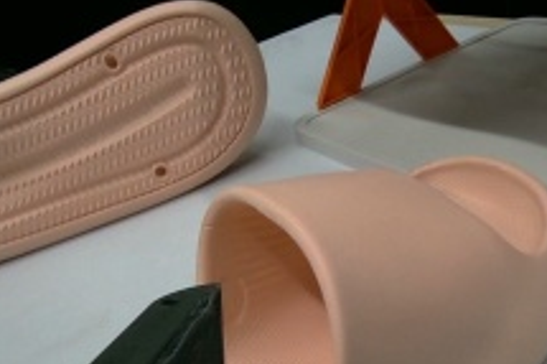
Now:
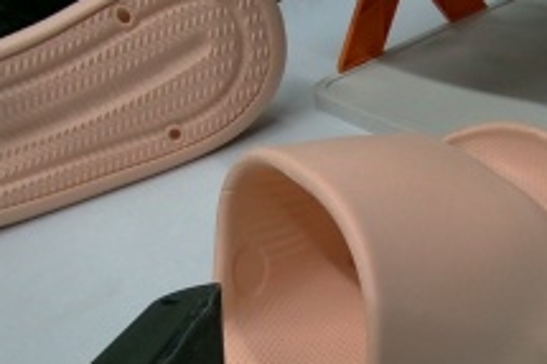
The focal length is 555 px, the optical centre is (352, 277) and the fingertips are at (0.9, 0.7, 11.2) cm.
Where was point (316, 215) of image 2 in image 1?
[290, 247]
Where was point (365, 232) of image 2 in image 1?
[330, 262]
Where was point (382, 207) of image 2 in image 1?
[347, 239]
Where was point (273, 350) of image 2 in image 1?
out of view
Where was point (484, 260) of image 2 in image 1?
[444, 285]
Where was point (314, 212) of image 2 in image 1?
[288, 245]
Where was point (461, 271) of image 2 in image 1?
[422, 295]
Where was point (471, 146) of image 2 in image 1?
[437, 179]
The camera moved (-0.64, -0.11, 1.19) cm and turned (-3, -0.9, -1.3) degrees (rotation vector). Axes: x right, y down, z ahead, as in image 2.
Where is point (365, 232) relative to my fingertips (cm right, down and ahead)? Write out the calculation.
Same point in image 1: (330, 262)
Lens distortion: small
Without the rotation = (330, 262) rotated by (3, 0.9, 1.3) degrees = (339, 232)
Parallax in x = 339 - 365 = -26 px
Pixels from centre = 339 - 352 = -13 px
Depth = (focal length * move right - pixels from centre * move ahead) / parallax = (555 * (-0.64) - (-13) * 1.19) / (-26) = (-355.2 - (-15.47)) / (-26) = -339.73 / (-26) = 13.1 cm
Right of the camera = (x - centre x) * depth / focal length = (365 - 352) * 13.1 / 555 = 0.3 cm
Down from the camera = (y - centre y) * depth / focal length = (232 - 277) * 13.1 / 555 = -1.1 cm
From the fingertips = (right, down, depth) - fingertips = (0.3, -1.1, 13.1) - (0.9, 0.7, 11.2) = (-0.6, -1.8, 1.9) cm
Is that point where the fingertips would close? no
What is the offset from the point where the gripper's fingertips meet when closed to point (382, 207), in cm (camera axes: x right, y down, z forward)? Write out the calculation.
Same point in image 1: (347, 239)
Lens distortion: small
Without the rotation = (347, 239) rotated by (3, 0.9, 1.3) degrees = (357, 210)
Parallax in x = 357 - 382 = -25 px
Pixels from centre = 357 - 352 = 5 px
Depth = (focal length * move right - pixels from centre * move ahead) / parallax = (555 * (-0.64) - 5 * 1.19) / (-25) = (-355.2 - 5.95) / (-25) = -361.15 / (-25) = 14.4 cm
Right of the camera = (x - centre x) * depth / focal length = (382 - 352) * 14.4 / 555 = 0.8 cm
Down from the camera = (y - centre y) * depth / focal length = (207 - 277) * 14.4 / 555 = -1.8 cm
From the fingertips = (right, down, depth) - fingertips = (0.8, -1.8, 14.4) - (0.9, 0.7, 11.2) = (-0.1, -2.5, 3.2) cm
Is that point where the fingertips would close? no
